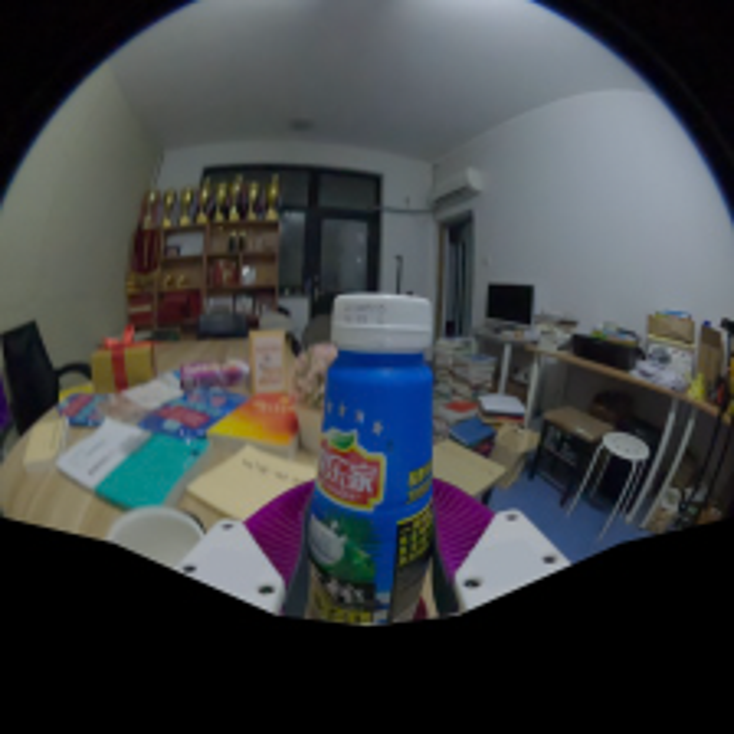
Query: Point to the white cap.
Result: column 381, row 322
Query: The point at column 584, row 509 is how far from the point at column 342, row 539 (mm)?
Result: 1768
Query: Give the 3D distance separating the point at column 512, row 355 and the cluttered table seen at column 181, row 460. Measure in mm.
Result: 2633
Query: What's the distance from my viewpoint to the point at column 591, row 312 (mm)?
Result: 1529
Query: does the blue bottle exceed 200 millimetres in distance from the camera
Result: No
